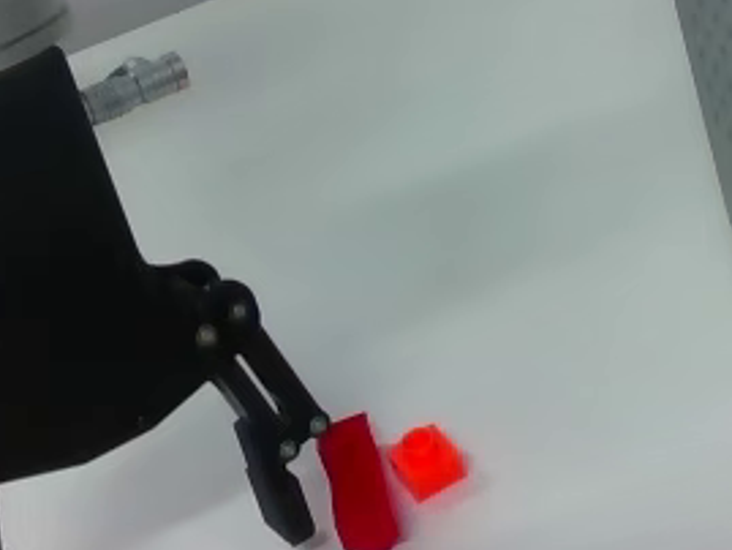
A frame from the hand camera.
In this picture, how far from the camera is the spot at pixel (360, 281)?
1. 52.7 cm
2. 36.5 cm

1

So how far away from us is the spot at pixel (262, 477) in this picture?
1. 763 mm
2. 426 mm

2

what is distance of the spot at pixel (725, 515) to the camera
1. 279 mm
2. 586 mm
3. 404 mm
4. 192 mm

3

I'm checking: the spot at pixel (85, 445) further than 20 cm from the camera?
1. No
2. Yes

2

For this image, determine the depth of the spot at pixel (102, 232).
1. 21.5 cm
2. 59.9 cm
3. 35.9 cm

3

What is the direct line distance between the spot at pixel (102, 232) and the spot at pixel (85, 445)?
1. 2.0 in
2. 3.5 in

1

